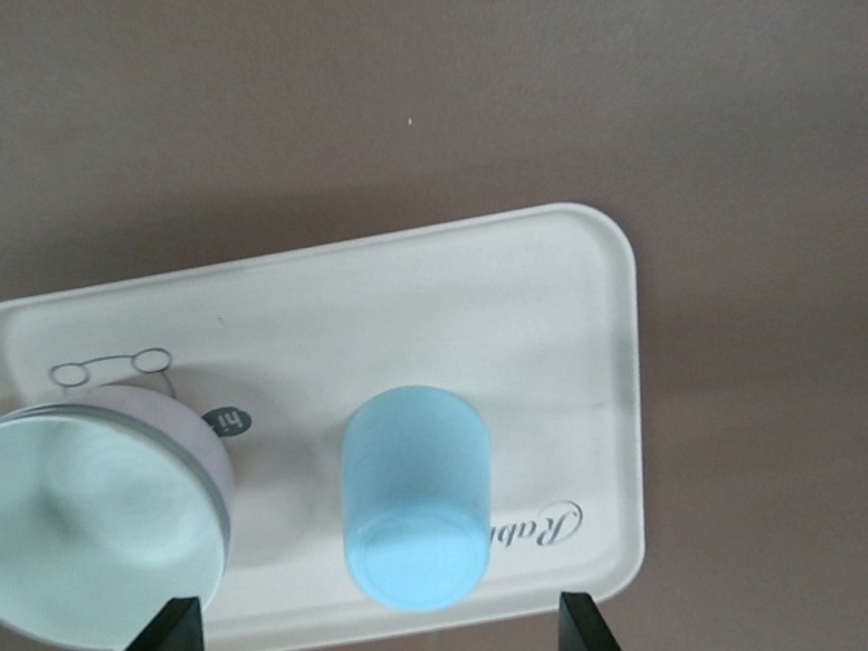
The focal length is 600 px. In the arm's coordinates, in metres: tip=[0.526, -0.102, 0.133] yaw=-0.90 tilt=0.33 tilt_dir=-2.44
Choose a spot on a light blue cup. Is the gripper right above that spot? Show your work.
Light blue cup: pixel (414, 450)
Going straight down, the gripper lands at: (393, 431)
Gap right in the image ≈ 0.009 m
Gap up in the image ≈ -0.003 m
Image right, in the arm's axes = (cos(yaw), sin(yaw)) = (cos(-0.90), sin(-0.90)) = (0.622, -0.783)
Image up, in the arm's axes = (-sin(yaw), cos(yaw)) = (0.783, 0.622)
Move = gap right × image right + gap up × image up = 0.009 × (0.622, -0.783) + (-0.003) × (0.783, 0.622) = (0.003, -0.009) m
Target = tip + move = (0.526, -0.102) + (0.003, -0.009) = (0.529, -0.111) m
Length of the move = √(0.003² + (-0.009)²) = 0.009 m
Lined up (within 0.02 m)? 0.009 < 0.02, so yes
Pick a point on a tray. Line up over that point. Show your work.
Tray: pixel (507, 310)
Going straight down, the gripper lands at: (393, 431)
Gap right in the image ≈ 0.053 m
Gap up in the image ≈ 0.038 m
Image right, in the arm's axes = (cos(yaw), sin(yaw)) = (cos(-0.90), sin(-0.90)) = (0.622, -0.783)
Image up, in the arm's axes = (-sin(yaw), cos(yaw)) = (0.783, 0.622)
Move = gap right × image right + gap up × image up = 0.053 × (0.622, -0.783) + 0.038 × (0.783, 0.622) = (0.063, -0.018) m
Target = tip + move = (0.526, -0.102) + (0.063, -0.018) = (0.589, -0.120) m
Length of the move = √(0.063² + (-0.018)²) = 0.066 m
Lined up already (within 0.02 m)? 0.066 ≥ 0.02, so no
